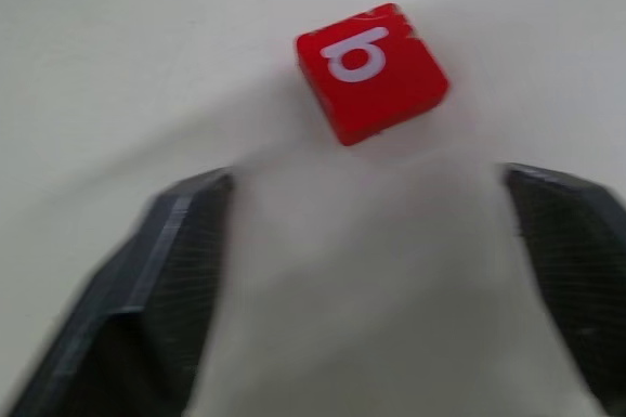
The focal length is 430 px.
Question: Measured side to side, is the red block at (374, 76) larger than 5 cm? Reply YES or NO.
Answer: NO.

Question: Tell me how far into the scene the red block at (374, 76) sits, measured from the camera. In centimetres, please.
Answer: Estimated at 10.5 cm.

